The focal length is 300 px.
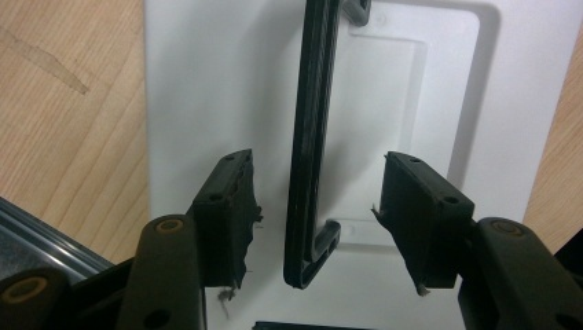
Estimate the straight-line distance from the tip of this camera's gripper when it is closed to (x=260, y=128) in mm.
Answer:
44

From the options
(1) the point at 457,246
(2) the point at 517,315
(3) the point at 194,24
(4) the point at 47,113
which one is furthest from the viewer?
(4) the point at 47,113

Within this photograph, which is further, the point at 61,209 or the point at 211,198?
the point at 61,209

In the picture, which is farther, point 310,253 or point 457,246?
point 310,253

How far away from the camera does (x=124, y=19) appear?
5.68 inches

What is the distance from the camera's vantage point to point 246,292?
0.516 ft

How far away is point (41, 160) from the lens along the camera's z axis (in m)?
0.162

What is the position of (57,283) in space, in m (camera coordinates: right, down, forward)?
(-0.044, 0.022, 0.055)

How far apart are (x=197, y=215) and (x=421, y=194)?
5.9 cm

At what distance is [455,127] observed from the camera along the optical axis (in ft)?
0.453

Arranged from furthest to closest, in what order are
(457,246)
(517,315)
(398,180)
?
(398,180) → (457,246) → (517,315)

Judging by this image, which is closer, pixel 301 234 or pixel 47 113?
pixel 301 234

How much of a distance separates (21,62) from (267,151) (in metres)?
0.133

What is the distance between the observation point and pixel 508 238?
65 mm

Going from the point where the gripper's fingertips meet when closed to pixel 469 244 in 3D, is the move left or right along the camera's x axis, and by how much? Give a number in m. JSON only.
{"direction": "right", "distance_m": 0.033}

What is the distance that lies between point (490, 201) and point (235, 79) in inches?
5.19

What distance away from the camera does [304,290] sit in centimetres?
15.5

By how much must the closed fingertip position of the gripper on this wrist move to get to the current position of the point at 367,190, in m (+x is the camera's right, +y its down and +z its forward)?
(0.027, 0.005, 0.030)

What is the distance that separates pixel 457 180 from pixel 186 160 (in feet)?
0.426

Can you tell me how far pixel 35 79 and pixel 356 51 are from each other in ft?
0.529

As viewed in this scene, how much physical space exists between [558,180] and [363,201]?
0.109m

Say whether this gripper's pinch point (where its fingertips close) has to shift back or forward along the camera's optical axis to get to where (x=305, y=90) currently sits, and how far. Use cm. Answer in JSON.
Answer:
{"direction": "back", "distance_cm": 2.5}

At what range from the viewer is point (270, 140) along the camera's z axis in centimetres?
14.2

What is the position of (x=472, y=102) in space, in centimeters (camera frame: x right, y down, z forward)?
(8.2, -2.8, 13.4)

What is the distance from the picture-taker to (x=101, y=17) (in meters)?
0.144

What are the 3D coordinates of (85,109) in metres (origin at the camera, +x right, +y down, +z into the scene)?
(-0.107, -0.029, 0.155)

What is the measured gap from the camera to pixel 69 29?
14.6 centimetres
